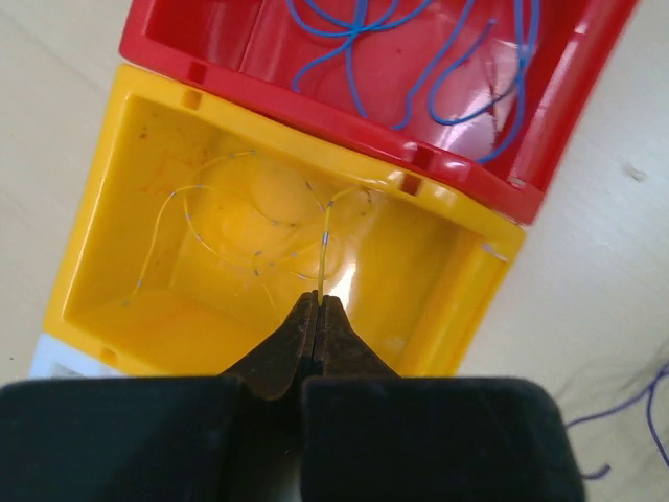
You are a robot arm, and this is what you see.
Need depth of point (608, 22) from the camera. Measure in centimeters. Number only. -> 15.7
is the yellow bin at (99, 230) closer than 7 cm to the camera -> no
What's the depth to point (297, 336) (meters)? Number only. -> 0.101
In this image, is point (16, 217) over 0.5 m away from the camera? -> no
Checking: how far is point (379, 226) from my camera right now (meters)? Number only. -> 0.221
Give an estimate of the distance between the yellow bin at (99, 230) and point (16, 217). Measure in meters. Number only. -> 0.146
